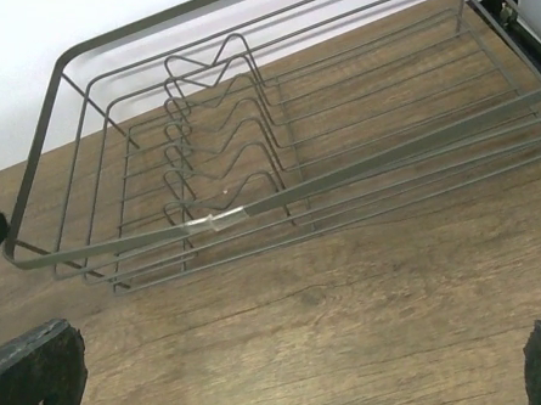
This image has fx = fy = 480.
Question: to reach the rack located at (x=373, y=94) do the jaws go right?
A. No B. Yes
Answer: B

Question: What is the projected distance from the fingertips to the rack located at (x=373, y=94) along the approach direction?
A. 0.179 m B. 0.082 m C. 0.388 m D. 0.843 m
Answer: C

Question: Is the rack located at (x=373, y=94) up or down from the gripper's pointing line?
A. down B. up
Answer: A

